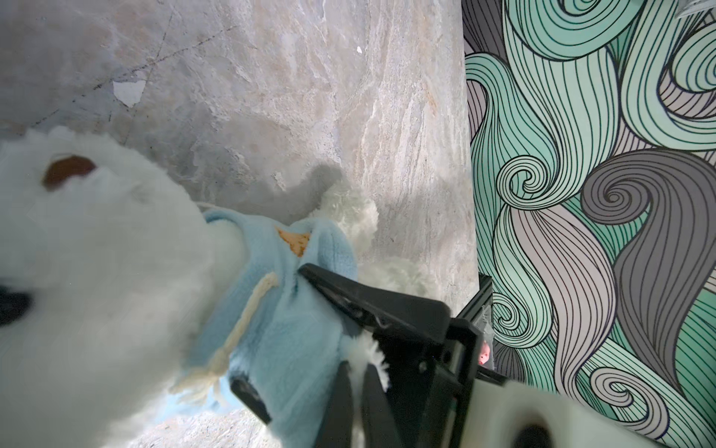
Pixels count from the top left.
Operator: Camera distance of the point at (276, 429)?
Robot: around 10.1 cm
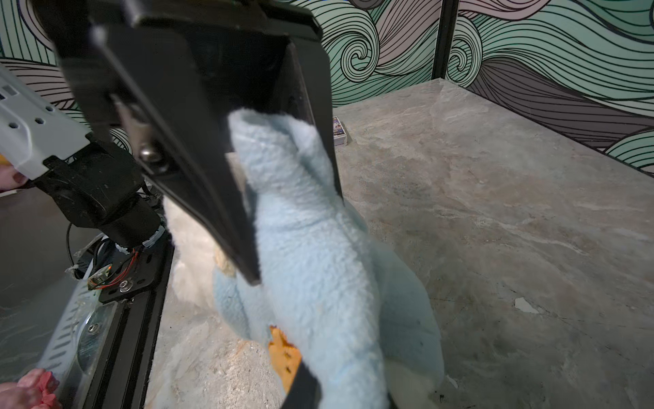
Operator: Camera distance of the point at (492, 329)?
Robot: around 23.5 cm
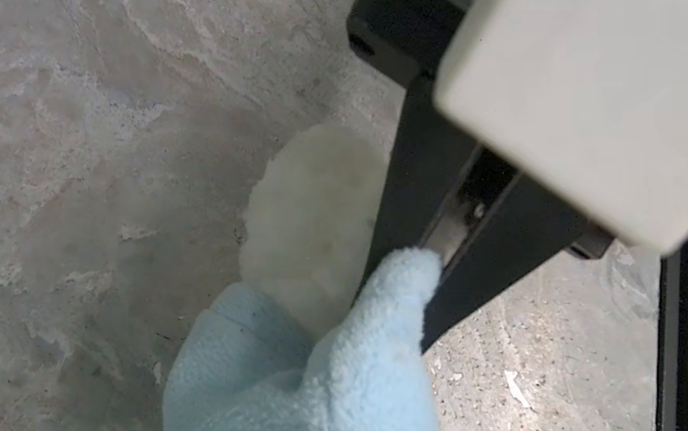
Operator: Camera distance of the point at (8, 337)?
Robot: around 28.2 cm
